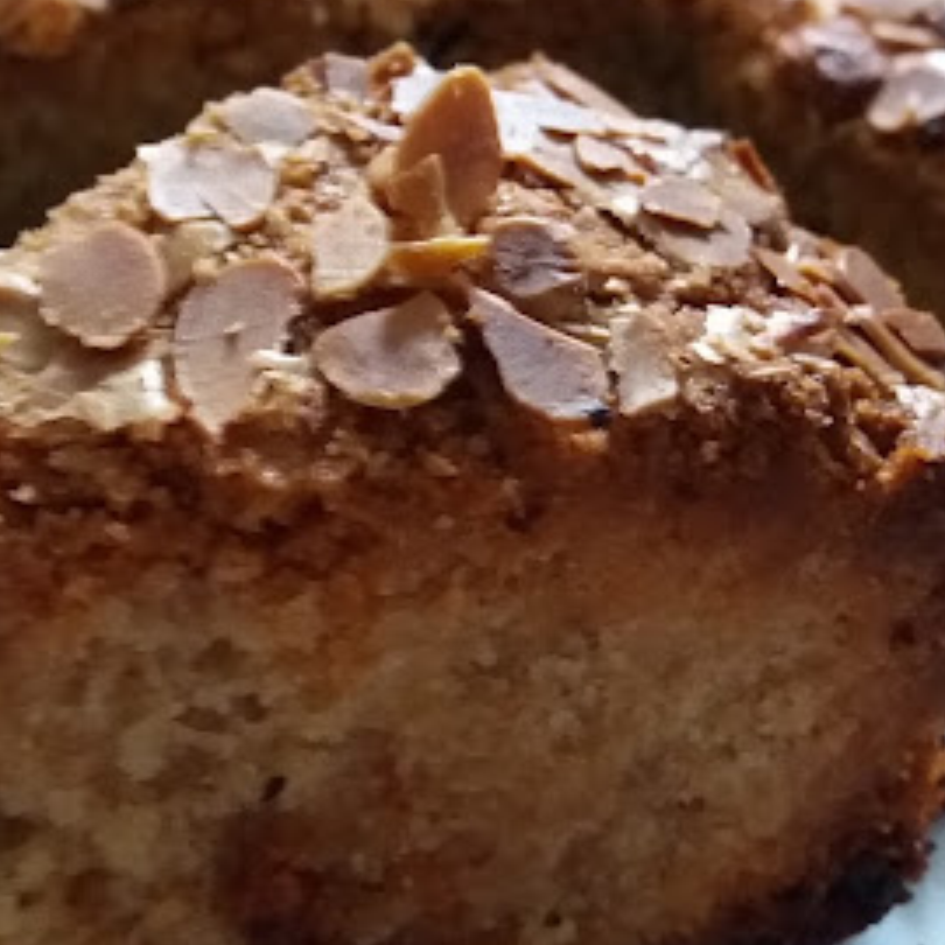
open gripper how much for the toasted almond flake at pixel (232, 337)? Give it in metres. Leave out the unit.

0.009

